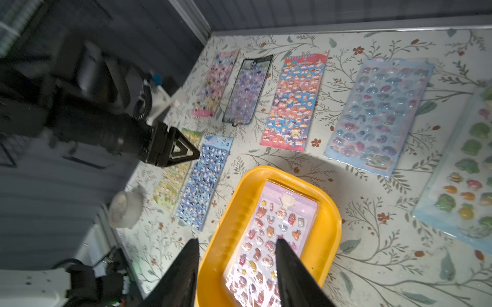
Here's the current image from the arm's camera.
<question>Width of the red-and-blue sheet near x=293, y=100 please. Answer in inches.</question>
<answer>3.7 in</answer>
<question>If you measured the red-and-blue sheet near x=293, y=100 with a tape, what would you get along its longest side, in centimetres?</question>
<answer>21.9 cm</answer>
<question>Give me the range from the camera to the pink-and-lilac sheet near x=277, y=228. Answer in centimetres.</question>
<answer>29.0 cm</answer>
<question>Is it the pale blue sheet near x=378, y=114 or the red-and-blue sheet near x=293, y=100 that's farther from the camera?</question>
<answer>the red-and-blue sheet</answer>
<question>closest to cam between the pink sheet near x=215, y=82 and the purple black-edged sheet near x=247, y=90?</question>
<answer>the purple black-edged sheet</answer>
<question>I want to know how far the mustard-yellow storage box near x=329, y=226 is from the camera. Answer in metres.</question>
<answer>0.255 m</answer>
